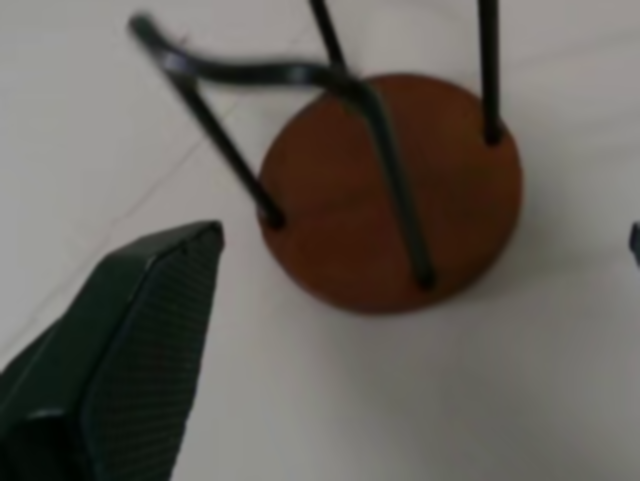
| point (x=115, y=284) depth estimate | 7.6cm |
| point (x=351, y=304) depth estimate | 22.8cm |
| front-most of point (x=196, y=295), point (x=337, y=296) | Point (x=196, y=295) |
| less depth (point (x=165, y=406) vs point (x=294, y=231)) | Point (x=165, y=406) |
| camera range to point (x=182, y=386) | 8.6cm |
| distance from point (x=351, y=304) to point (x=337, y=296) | 0.6cm |
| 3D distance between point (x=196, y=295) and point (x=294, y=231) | 15.7cm |
